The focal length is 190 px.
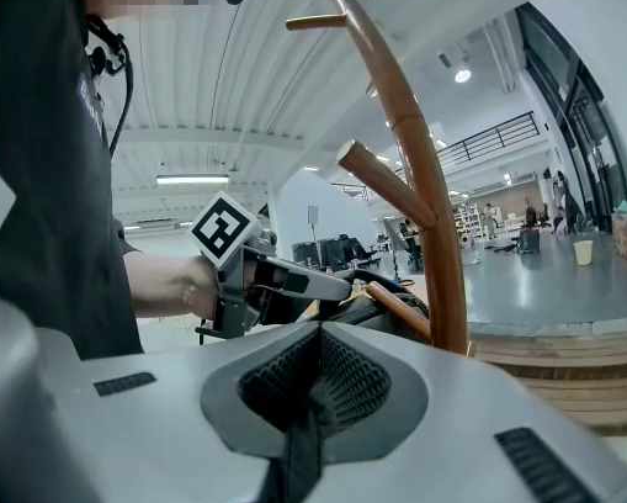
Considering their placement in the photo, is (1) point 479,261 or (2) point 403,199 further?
(1) point 479,261

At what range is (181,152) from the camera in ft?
7.421

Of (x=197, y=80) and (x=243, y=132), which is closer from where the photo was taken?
(x=197, y=80)

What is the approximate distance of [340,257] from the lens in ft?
15.377

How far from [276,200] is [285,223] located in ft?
1.802

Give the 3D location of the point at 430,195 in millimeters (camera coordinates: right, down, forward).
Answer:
(96, -45, 132)

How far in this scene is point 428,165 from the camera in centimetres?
13.1

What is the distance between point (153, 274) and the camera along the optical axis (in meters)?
0.175

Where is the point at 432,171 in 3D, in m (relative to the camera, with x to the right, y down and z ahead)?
(0.100, -0.066, 0.130)

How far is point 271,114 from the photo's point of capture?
1.951 m

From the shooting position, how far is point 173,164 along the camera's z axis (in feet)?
8.130

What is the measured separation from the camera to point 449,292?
134 millimetres

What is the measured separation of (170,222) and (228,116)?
3487mm

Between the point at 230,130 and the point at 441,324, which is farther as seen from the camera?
the point at 230,130

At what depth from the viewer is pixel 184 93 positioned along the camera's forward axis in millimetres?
1272

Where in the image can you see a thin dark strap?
[298,456]

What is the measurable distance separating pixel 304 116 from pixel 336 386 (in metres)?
2.745

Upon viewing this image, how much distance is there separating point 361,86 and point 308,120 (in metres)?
0.904
